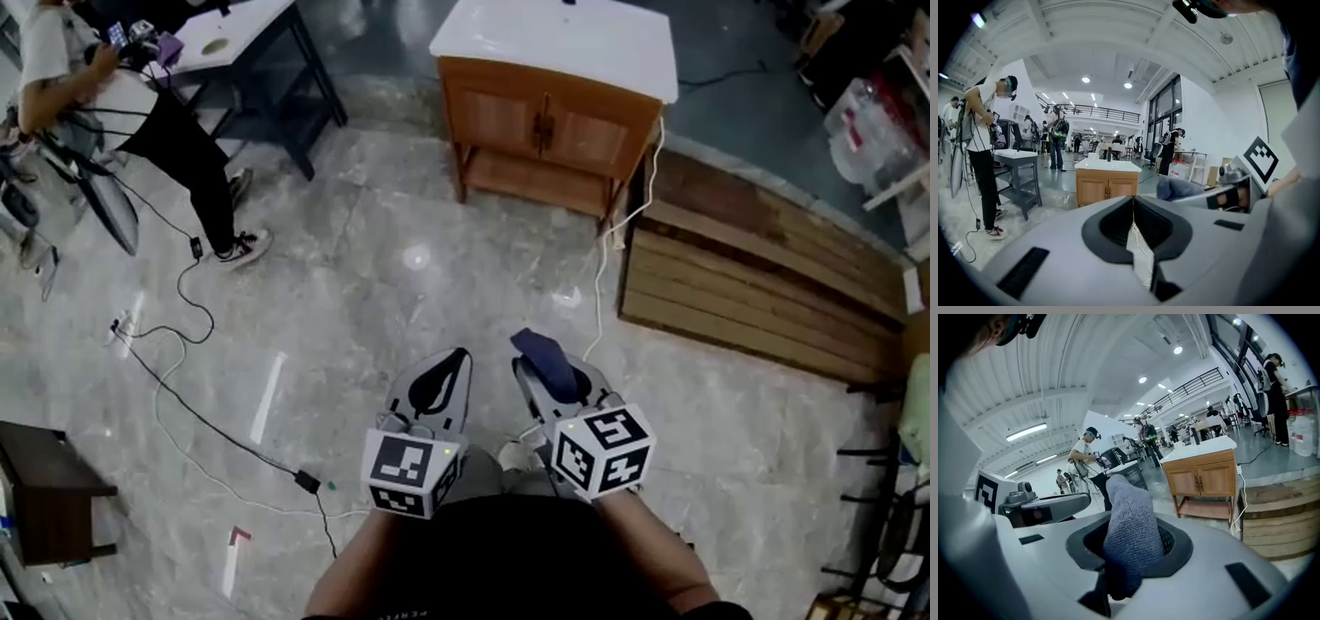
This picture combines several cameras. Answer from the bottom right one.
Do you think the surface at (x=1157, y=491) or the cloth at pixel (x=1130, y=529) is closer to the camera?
the cloth at pixel (x=1130, y=529)
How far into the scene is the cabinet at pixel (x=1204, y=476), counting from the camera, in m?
0.57 metres
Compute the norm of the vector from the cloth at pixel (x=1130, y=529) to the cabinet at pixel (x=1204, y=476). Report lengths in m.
0.76 metres
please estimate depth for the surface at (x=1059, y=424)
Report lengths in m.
2.47 metres
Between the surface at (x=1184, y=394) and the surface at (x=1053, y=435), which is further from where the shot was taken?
the surface at (x=1184, y=394)
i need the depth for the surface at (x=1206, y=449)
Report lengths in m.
0.52 metres
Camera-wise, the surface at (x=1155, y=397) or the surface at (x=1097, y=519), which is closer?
the surface at (x=1097, y=519)
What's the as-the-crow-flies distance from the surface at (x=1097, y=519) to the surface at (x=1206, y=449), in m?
0.75 metres
